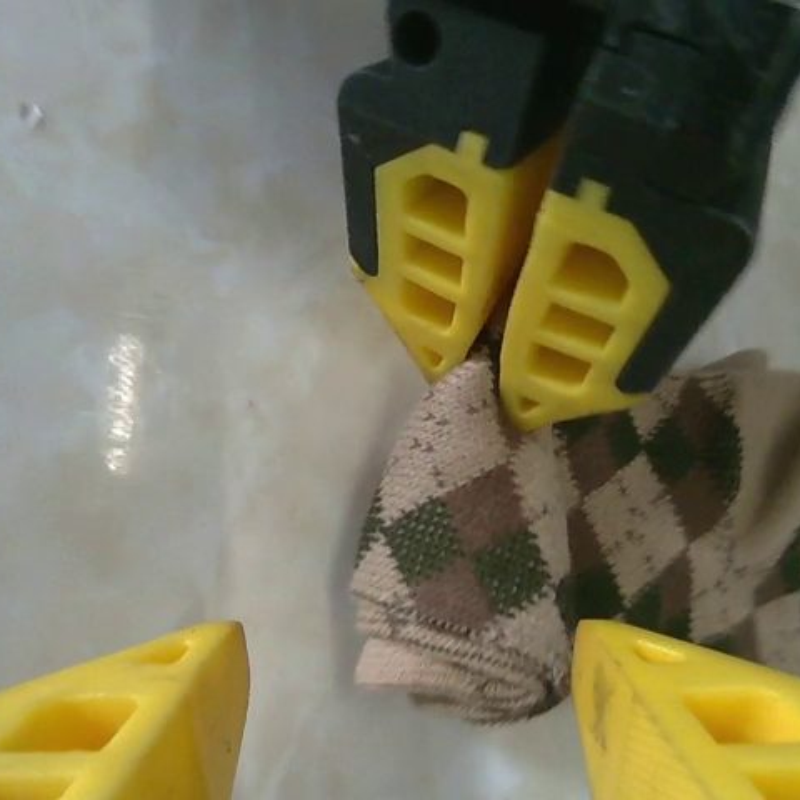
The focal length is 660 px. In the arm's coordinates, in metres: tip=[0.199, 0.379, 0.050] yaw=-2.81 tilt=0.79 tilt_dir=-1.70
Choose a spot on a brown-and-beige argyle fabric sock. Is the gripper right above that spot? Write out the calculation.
Brown-and-beige argyle fabric sock: at (675, 515)
Where the gripper would land: (326, 630)
Error right in the image ≈ 0.080 m
Error up in the image ≈ 0.024 m
Image right, in the arm's axes = (cos(yaw), sin(yaw)) = (cos(-2.81), sin(-2.81)) = (-0.946, -0.326)
Image up, in the arm's axes = (-sin(yaw), cos(yaw)) = (0.326, -0.946)
Move = error right × image right + error up × image up = 0.080 × (-0.946, -0.326) + 0.024 × (0.326, -0.946) = (-0.068, -0.049) m
Target = tip + move = (0.199, 0.379) + (-0.068, -0.049) = (0.131, 0.330) m
Distance to move = √((-0.068)² + (-0.049)²) = 0.084 m
Lined up (within 0.02 m)? 0.084 ≥ 0.02, so no
